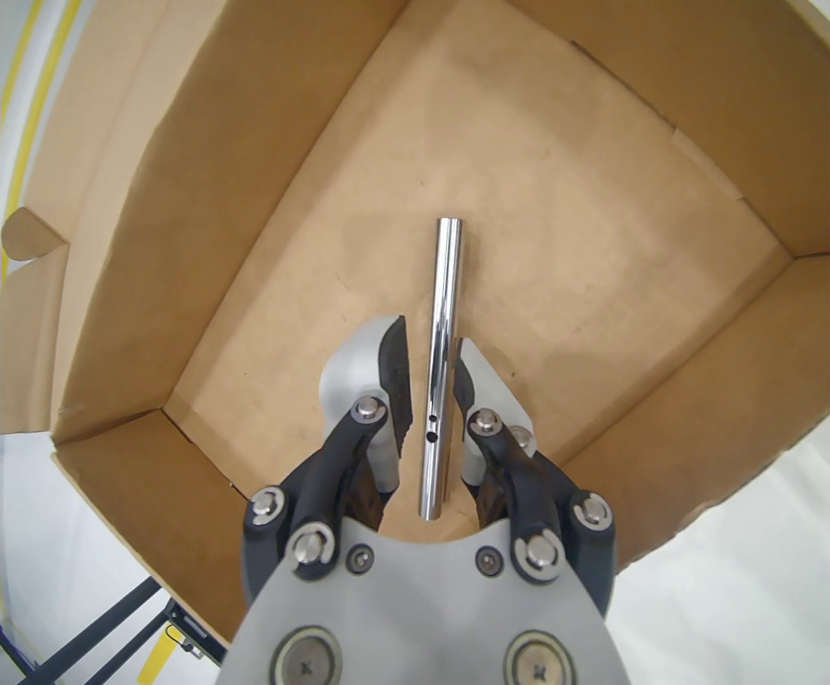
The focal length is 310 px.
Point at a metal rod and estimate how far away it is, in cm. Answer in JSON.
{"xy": [448, 248], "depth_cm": 13.8}
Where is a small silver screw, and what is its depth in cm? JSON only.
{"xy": [309, 543], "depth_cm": 5.9}
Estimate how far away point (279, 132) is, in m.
0.143
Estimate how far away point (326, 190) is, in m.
0.159
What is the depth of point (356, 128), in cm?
14.9
